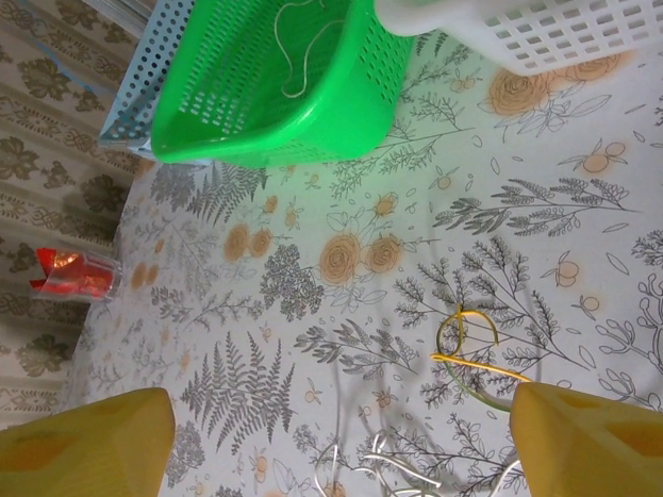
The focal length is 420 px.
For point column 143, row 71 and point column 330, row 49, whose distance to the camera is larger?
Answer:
Point column 143, row 71, by depth.
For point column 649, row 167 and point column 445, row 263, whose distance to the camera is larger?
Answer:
Point column 445, row 263, by depth.
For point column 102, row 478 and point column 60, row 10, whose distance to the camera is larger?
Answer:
Point column 60, row 10, by depth.
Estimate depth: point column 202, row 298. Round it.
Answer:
It's 44 centimeters away.
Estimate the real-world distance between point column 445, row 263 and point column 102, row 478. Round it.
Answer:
They're about 22 centimeters apart.
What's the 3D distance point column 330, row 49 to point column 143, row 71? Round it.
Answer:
It comes to 35 centimeters.
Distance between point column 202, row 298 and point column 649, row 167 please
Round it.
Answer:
Close to 39 centimeters.
